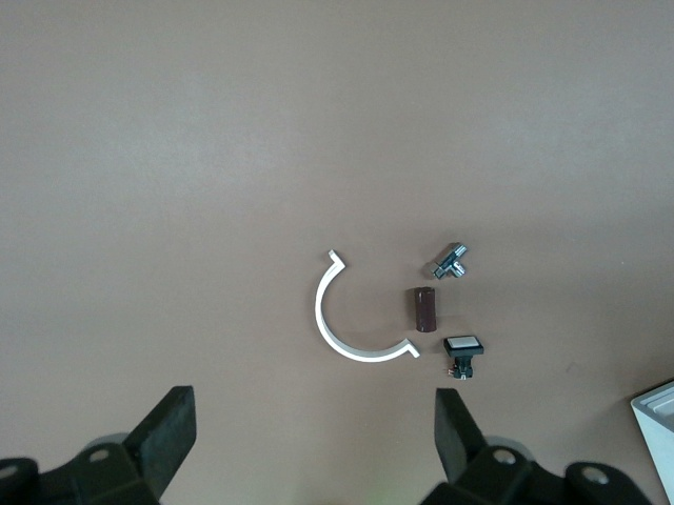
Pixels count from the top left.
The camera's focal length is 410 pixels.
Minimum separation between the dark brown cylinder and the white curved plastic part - 0.021 meters
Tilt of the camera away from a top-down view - 9 degrees
